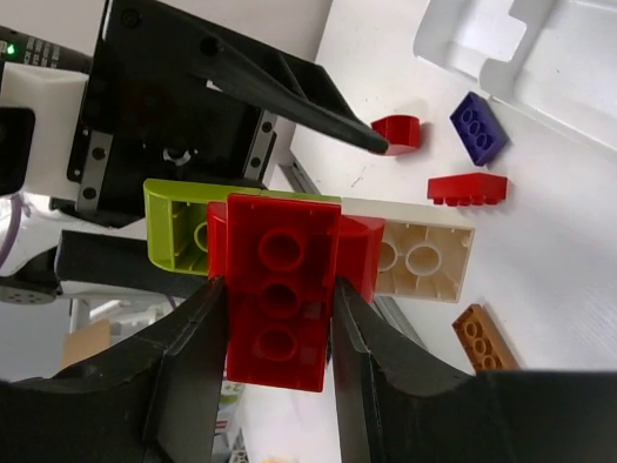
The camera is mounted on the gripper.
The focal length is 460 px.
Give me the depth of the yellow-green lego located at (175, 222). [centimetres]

About 17.6 cm.

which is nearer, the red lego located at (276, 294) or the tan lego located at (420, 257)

The red lego.

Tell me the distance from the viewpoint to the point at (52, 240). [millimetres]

About 410 mm.

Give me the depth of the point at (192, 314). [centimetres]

About 10.5 cm.

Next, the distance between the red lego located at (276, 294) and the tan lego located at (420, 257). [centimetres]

About 6.8 cm.

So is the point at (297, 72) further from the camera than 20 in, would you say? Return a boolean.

False

